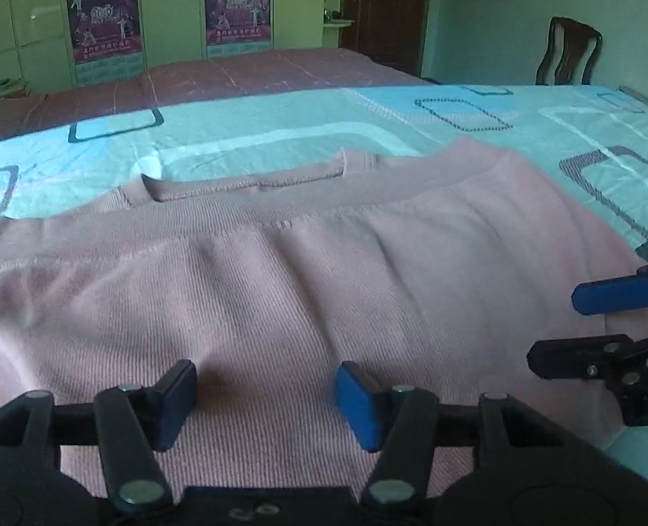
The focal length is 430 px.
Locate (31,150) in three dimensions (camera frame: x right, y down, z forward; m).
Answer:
(-0.306, -0.123, 0.360)

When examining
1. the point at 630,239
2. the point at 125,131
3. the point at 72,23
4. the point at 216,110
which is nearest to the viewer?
the point at 630,239

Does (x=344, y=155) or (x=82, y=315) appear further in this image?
(x=344, y=155)

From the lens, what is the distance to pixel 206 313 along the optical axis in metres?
0.182

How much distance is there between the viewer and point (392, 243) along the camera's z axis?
0.256 metres

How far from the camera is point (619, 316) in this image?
0.716 feet

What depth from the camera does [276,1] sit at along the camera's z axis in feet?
7.048

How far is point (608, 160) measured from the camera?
467mm

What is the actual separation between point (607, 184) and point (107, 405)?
51.5 centimetres

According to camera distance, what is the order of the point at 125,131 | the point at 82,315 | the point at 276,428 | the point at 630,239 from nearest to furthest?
the point at 276,428
the point at 82,315
the point at 630,239
the point at 125,131

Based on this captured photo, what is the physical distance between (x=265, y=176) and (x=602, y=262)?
269 millimetres

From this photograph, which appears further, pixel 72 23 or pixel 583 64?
pixel 583 64

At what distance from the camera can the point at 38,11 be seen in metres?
1.550

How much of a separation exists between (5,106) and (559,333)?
1.909 metres

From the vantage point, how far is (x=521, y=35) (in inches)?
95.37

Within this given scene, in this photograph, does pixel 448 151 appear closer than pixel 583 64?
Yes

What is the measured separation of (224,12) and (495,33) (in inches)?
76.70

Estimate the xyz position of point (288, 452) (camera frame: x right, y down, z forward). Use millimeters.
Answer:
(-11, 68, 141)

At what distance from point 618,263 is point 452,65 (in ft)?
11.248

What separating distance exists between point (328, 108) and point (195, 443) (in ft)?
1.376

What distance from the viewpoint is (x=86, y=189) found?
0.299m

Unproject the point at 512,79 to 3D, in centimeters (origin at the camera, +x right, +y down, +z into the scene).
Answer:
(139.7, -130.4, 264.6)

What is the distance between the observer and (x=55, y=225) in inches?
9.62
